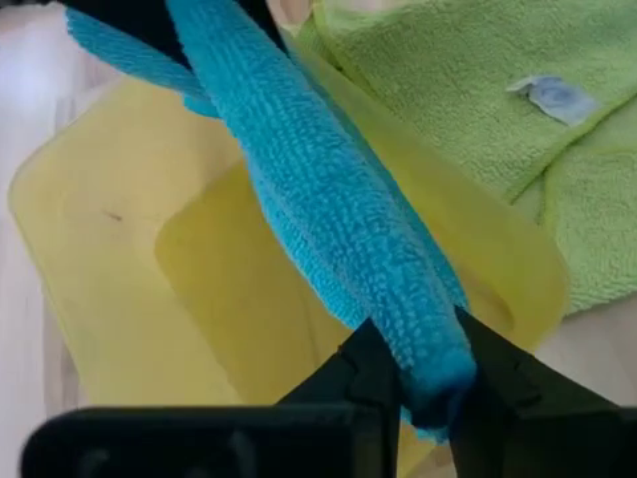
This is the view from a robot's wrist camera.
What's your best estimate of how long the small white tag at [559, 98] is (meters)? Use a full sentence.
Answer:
Measured along its longest side, the small white tag at [559, 98] is about 0.033 meters.
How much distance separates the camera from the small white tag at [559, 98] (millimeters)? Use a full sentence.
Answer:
In this image, the depth of the small white tag at [559, 98] is roughly 191 millimeters.
